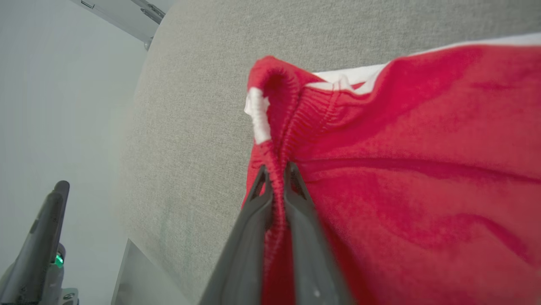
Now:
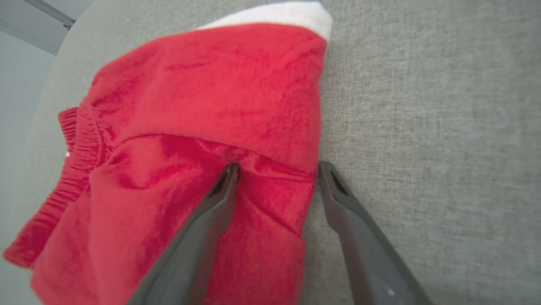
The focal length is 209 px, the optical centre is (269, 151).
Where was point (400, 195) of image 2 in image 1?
out of view
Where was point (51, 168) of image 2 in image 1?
[169, 152]
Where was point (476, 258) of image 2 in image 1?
out of view
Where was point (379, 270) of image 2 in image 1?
on the gripper
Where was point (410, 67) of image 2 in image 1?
out of view
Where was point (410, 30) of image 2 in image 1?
out of view
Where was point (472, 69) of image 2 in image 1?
out of view
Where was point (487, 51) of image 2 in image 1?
out of view
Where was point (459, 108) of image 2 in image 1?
out of view
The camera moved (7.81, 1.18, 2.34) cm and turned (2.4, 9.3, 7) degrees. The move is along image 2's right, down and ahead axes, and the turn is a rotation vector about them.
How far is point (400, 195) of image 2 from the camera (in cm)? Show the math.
Same point in image 1: out of view, so can't triangulate
Depth by eye: about 8.1 cm
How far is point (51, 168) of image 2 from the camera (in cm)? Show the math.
Same point in image 1: (169, 152)
Lens distortion: too large to triangulate
Depth by eye: about 23.7 cm
